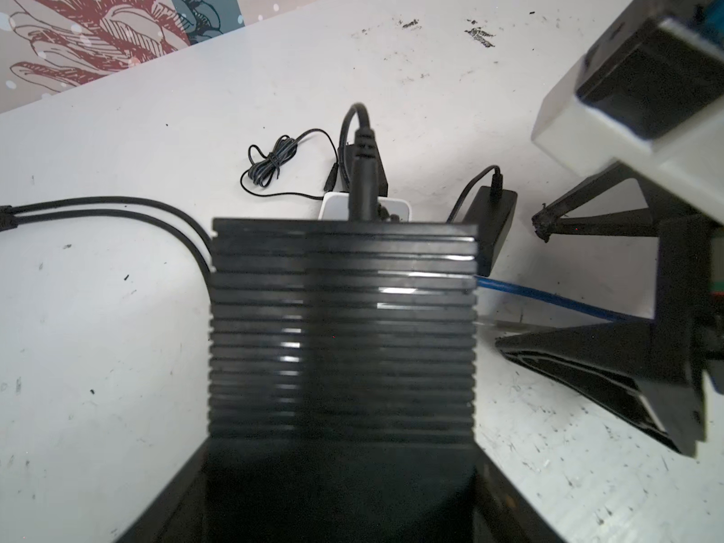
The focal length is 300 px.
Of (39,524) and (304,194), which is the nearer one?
(39,524)

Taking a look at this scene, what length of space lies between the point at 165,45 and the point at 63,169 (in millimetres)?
249

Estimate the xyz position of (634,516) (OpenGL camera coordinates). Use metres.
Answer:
(0.136, -0.115, -0.169)

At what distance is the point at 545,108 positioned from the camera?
124 millimetres

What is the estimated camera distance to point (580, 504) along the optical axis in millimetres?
171

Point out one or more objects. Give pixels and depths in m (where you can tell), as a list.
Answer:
- black barrel plug (362, 188)
- black ribbed box (341, 329): 0.073 m

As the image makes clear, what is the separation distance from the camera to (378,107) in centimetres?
32.5

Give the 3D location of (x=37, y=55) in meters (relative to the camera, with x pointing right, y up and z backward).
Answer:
(-0.420, 0.260, -0.352)

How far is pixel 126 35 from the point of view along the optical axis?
1.271 ft

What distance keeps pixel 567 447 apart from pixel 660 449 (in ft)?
0.16

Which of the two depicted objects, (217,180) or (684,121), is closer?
(684,121)

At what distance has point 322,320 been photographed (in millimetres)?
73

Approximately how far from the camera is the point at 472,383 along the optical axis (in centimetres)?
7.5

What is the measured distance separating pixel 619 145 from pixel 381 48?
1.174 feet

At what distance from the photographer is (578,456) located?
0.591 ft

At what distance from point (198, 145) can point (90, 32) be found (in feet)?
0.86

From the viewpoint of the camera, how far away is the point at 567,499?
0.17 m
